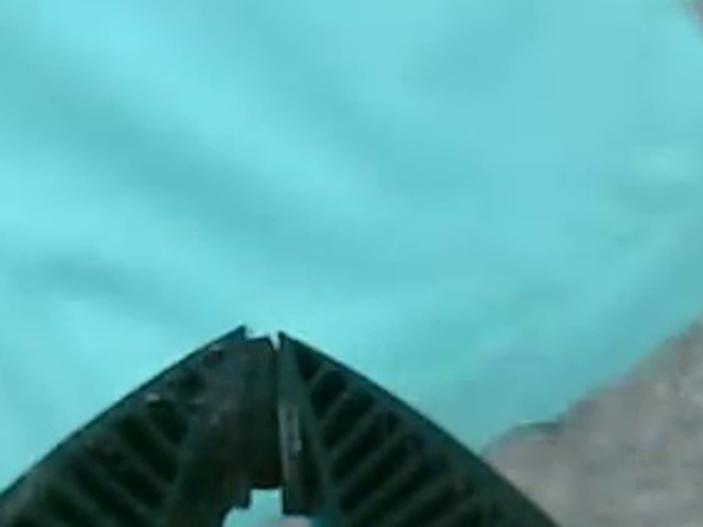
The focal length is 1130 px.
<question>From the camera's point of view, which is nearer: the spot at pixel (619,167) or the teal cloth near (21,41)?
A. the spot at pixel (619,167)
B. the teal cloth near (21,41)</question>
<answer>B. the teal cloth near (21,41)</answer>
